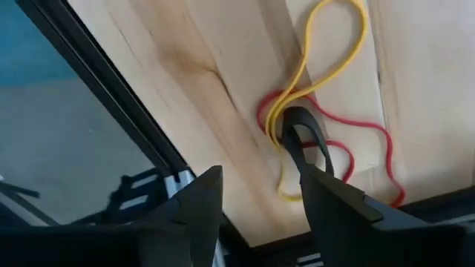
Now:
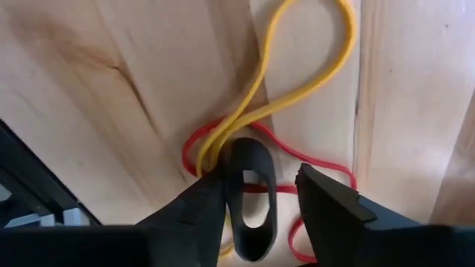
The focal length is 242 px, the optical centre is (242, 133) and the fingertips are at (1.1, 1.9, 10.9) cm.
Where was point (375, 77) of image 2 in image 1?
[389, 52]
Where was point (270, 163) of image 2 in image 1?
[317, 124]
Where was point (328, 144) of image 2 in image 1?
[361, 108]
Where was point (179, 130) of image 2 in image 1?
[252, 105]
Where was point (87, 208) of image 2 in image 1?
[192, 170]
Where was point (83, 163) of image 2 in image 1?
[192, 137]
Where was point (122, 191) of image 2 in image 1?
[216, 155]
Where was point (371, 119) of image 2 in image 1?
[393, 87]
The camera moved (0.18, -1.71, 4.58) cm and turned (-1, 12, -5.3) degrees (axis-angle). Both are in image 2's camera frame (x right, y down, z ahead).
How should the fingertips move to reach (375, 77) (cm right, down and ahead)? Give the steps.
In image 1: (389, 52)
Lens distortion: small
With the camera's turn undone = (389, 52) rotated by (1, -12, 5.3) degrees = (333, 66)
Disparity in x = 333 - 375 = -42 px
Pixels from centre = 333 - 242 = 91 px
Depth = (focal length × move right - pixels from centre × move ahead) / disparity = (242 × 0.18 - 91 × 4.58) / (-42) = (43.56 - 416.78) / (-42) = -373.22 / (-42) = 8.9 cm
Right of the camera = (x - centre x) × depth / focal length = (375 - 242) × 8.9 / 242 = 4.9 cm
Down from the camera = (y - centre y) × depth / focal length = (77 - 133) × 8.9 / 242 = -2.1 cm
From the fingertips = (right, down, depth) - fingertips = (4.9, -2.1, 8.9) - (1.1, 1.9, 10.9) = (3.8, -4.0, -2.0) cm
Would the fingertips close on that exact spot? no
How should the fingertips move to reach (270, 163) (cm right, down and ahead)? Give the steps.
In image 1: (317, 124)
Lens distortion: small
With the camera's turn undone = (317, 124) rotated by (1, -12, 5.3) degrees = (265, 125)
Disparity in y = 125 - 163 = -38 px
Pixels from centre = 125 - 133 = -8 px
Depth = (focal length × move down - pixels from centre × move ahead) / disparity = (242 × (-1.71) - (-8) × 4.58) / (-38) = (-413.82 - (-36.64)) / (-38) = -377.18 / (-38) = 9.9 cm
Right of the camera = (x - centre x) × depth / focal length = (270 - 242) × 9.9 / 242 = 1.1 cm
Down from the camera = (y - centre y) × depth / focal length = (163 - 133) × 9.9 / 242 = 1.2 cm
From the fingertips = (right, down, depth) - fingertips = (1.1, 1.2, 9.9) - (1.1, 1.9, 10.9) = (0.0, -0.7, -1.0) cm
Would the fingertips close on that exact spot? yes
